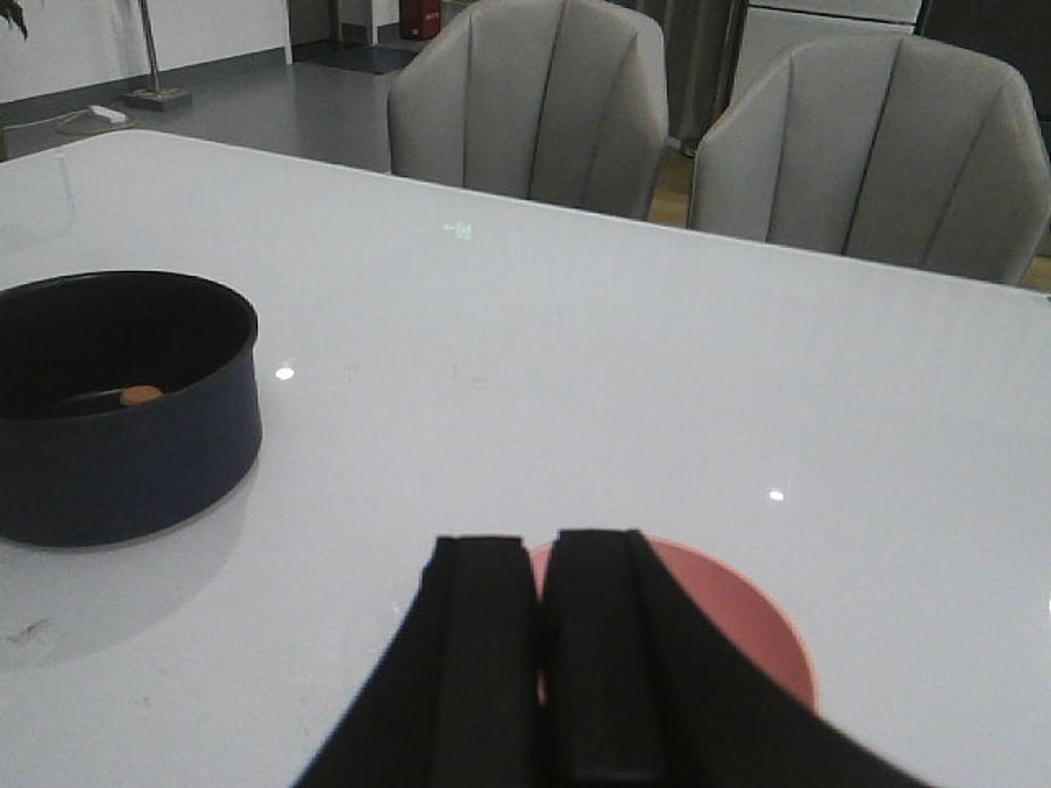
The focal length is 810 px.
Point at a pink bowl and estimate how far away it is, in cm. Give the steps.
Position in the image: (743, 611)
Edge pixels: (673, 542), (815, 684)
Apparent span = √((815 - 673)² + (684 - 542)²) = 201 px
True span ≈ 8.1 cm
Depth = focal length × true span / apparent span = 810 × 8.1 / 201 = 32.6 cm
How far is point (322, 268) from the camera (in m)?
0.75
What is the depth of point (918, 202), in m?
1.19
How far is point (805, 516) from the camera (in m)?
0.48
